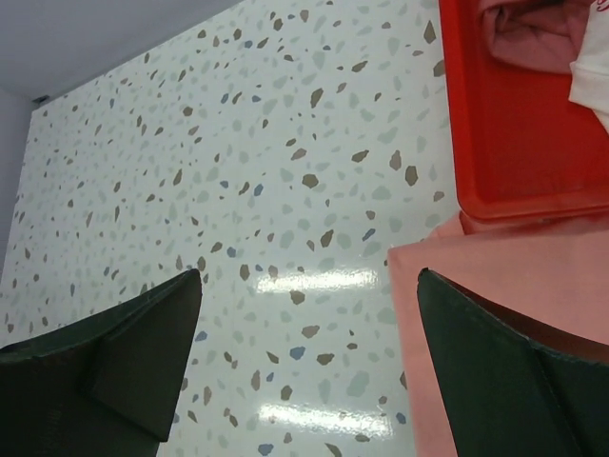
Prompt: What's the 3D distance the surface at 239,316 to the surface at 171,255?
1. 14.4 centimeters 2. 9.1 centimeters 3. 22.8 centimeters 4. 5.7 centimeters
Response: 1.

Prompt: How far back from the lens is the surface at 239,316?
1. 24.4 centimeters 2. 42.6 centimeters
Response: 2.

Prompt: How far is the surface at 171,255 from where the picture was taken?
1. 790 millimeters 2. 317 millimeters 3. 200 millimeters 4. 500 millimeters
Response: 4.

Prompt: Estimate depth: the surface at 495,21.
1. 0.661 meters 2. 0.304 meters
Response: 2.

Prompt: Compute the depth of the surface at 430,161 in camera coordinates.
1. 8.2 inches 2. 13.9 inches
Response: 2.

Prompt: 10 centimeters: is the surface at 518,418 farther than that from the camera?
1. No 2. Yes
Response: 1.

